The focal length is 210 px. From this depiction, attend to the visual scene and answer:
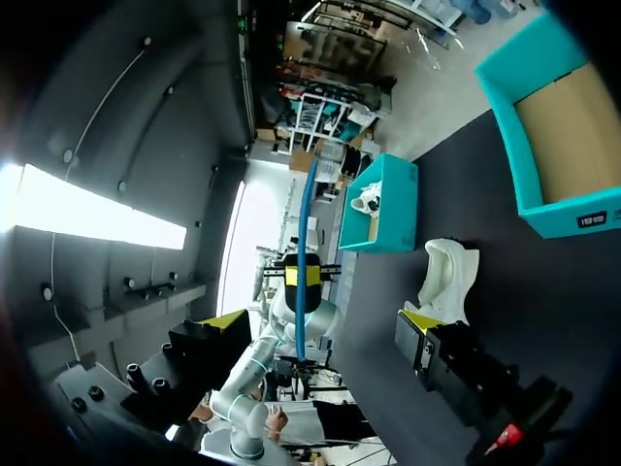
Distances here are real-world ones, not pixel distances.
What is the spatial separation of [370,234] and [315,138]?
4027mm

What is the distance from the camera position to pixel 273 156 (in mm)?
4872

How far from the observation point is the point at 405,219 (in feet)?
1.921

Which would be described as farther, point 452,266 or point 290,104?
point 290,104

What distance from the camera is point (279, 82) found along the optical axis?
7.990 feet

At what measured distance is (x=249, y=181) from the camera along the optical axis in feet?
15.648

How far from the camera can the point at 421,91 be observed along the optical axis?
5.899 ft

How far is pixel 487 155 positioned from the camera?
1.066 ft

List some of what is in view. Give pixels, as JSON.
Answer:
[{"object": "insole", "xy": [302, 234]}]

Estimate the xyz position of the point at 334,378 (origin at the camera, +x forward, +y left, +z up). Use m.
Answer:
(1.958, -0.118, -1.601)

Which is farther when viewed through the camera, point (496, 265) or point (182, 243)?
point (182, 243)

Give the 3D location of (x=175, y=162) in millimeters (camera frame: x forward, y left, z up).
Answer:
(2737, 2655, 1365)

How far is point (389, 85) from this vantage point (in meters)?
2.658

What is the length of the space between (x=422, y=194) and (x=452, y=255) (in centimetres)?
31.0

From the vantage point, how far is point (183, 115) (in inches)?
94.41

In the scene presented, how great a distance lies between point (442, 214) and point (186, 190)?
14.580ft

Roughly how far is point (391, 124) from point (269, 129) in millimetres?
2925

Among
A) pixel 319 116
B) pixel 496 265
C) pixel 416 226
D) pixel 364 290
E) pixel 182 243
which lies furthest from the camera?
pixel 319 116
